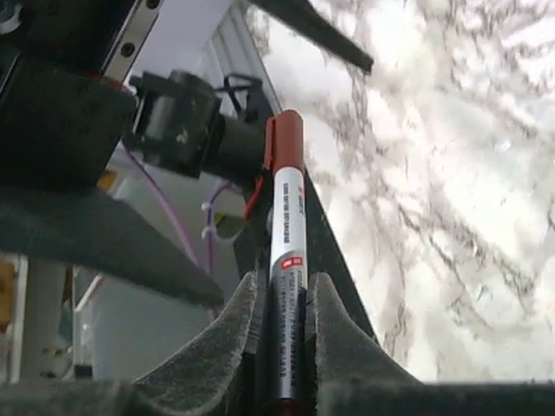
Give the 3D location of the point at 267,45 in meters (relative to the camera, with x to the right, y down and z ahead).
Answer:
(-0.011, -0.191, 0.645)

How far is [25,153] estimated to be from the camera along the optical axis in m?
0.191

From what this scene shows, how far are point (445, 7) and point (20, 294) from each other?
2295 mm

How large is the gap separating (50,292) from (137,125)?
7.496 ft

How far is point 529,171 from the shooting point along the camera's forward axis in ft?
1.052

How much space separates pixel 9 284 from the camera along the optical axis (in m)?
2.309

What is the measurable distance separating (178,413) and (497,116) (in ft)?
1.154

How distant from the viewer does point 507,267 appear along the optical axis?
12.47 inches

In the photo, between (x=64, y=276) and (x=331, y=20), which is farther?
(x=64, y=276)

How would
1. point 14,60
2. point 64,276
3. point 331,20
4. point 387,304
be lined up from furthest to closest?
point 64,276, point 331,20, point 387,304, point 14,60

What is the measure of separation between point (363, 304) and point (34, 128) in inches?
11.07

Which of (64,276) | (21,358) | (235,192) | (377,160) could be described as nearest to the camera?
(377,160)

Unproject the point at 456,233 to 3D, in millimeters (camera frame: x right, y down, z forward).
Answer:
(119, 17, 354)

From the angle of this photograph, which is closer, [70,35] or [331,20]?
[70,35]

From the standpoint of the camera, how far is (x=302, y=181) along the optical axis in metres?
0.187

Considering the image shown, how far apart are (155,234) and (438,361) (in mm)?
221

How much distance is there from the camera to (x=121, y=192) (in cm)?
93.3

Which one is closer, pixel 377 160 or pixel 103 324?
pixel 377 160

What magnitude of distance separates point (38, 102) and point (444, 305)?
0.266 m

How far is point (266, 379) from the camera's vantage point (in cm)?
10.4

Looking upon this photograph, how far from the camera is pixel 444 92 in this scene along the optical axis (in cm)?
39.4

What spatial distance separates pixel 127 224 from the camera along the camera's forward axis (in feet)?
0.640

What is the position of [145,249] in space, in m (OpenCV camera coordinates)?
(-0.043, 0.014, 0.184)
